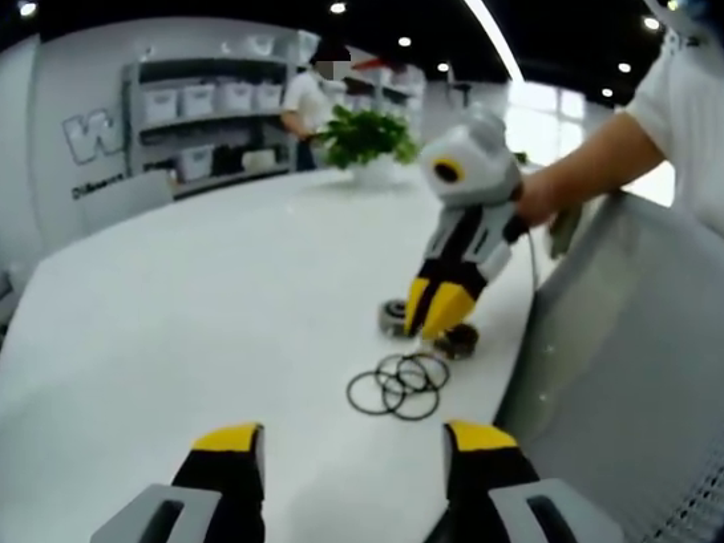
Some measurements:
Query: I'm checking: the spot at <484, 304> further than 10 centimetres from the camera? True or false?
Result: true
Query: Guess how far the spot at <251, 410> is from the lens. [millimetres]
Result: 181 millimetres
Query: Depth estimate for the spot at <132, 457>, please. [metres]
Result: 0.120 metres
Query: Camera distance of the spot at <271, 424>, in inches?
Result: 6.8 inches
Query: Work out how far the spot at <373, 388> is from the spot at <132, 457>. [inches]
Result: 8.0 inches
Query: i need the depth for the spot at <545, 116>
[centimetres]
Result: 354.8 centimetres
